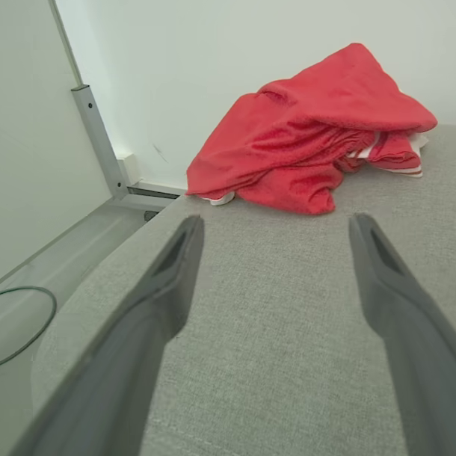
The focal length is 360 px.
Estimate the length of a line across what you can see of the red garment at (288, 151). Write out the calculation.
True span ≈ 25.7 cm
Edge pixels: (198, 195), (408, 95)
Span in pixels = √((408 − 198)² + (195 − 95)²) = 233 px
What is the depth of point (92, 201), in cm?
94.3
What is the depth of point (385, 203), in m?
0.338
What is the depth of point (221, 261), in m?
0.312
